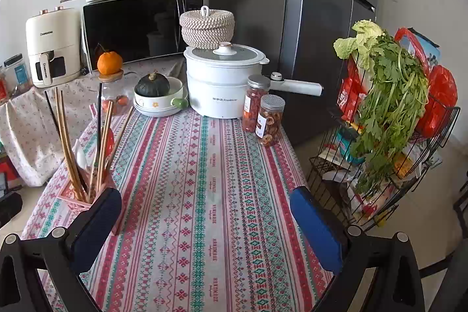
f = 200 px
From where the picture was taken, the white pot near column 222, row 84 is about 500 mm away.
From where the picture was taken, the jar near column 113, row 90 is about 569 mm away.
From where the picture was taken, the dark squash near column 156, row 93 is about 554 mm away.
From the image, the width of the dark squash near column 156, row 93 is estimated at 98 mm.
